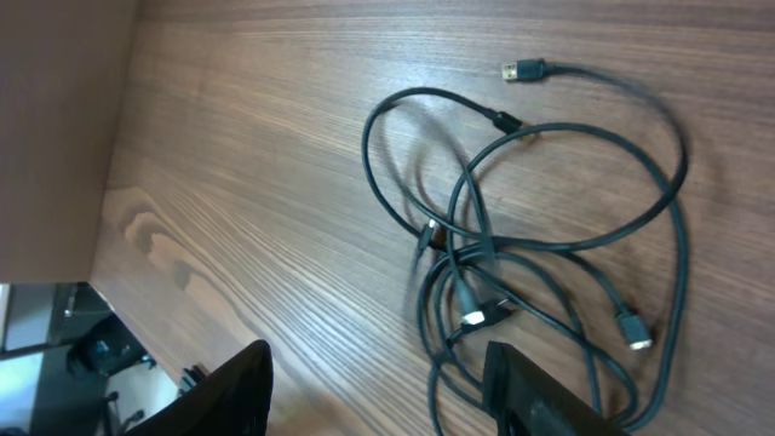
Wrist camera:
Q: distance from fingertips to the small plug at [633, 328]? I need it in cm. A rough figure will do.
A: 23
